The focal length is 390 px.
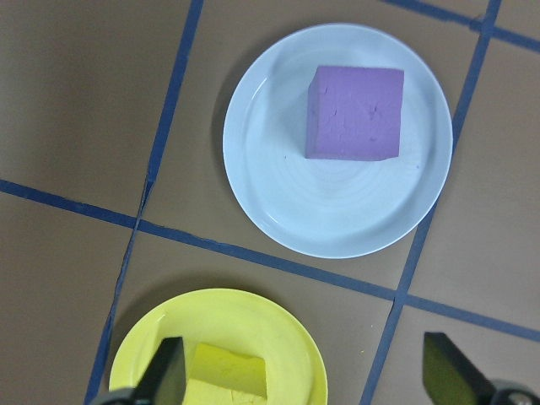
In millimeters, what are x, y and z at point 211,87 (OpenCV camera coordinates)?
(-55, -102, 347)

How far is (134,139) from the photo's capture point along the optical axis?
0.349 meters

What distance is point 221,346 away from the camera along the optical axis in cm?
36.7

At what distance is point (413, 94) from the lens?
13.70 inches

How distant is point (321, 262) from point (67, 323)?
0.245 m

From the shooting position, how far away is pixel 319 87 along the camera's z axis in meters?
0.281

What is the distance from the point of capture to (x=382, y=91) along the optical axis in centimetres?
28.0

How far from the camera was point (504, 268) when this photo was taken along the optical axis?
1.224 ft

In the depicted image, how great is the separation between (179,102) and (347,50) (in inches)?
6.12

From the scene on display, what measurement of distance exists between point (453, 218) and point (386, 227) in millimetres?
67

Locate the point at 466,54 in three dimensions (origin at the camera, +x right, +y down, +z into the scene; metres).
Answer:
(0.174, -0.134, 0.352)

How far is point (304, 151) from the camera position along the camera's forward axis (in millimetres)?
350

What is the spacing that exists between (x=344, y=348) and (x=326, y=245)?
10.4cm

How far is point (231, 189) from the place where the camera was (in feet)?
1.168

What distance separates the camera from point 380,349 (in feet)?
1.232

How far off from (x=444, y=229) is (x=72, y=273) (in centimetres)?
34.9

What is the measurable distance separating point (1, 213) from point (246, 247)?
0.736 ft

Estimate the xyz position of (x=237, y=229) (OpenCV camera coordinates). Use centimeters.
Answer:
(-3.3, 2.6, 36.0)
